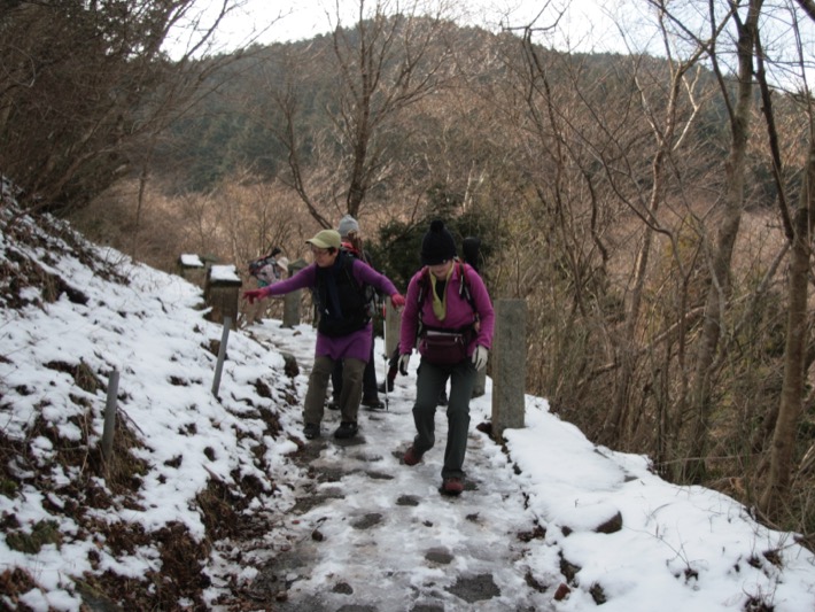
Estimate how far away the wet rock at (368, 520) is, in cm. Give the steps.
Edge pixels: (352, 525), (382, 515)
Actual span: about 20.0 cm
Span in the image = sqrt((382 - 352)^2 + (525 - 515)^2) = 32 px
Focal length: about 670 px
Depth = focal length * actual span / span in the image = 670 * 20.0 / 32 = 418.8 cm
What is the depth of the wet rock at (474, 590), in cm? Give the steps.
Edge pixels: (450, 593), (496, 583)
Actual span: about 23.8 cm
Span in the image = sqrt((496 - 450)^2 + (593 - 583)^2) = 47 px
Depth = focal length * actual span / span in the image = 670 * 23.8 / 47 = 339.3 cm
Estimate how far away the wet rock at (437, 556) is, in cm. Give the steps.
Edge pixels: (424, 556), (453, 556)
Actual span: about 16.3 cm
Span in the image = 453 - 424 = 29 px
Depth = focal length * actual span / span in the image = 670 * 16.3 / 29 = 376.6 cm
